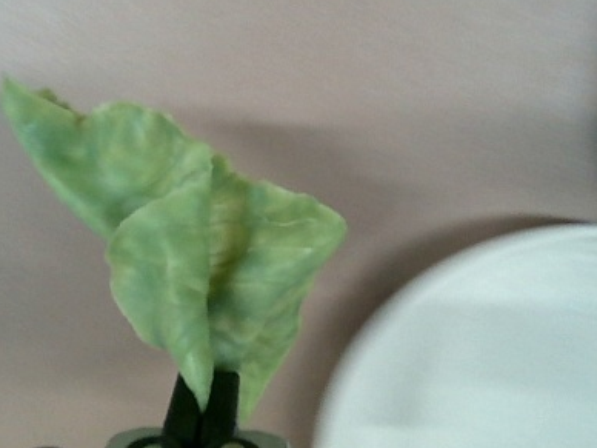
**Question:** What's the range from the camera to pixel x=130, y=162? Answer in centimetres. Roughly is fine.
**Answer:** About 14 centimeters

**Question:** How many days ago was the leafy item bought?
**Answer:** Can't tell from a photo when it was bought.

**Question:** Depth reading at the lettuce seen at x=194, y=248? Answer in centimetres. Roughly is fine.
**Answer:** About 14 centimeters

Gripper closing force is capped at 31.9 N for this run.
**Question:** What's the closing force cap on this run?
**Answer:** The cap is 31.9 N.

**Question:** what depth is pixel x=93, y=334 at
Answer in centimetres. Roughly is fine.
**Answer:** About 26 centimeters

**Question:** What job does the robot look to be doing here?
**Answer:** Picking and placing food

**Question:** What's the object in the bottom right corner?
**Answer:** A white plate

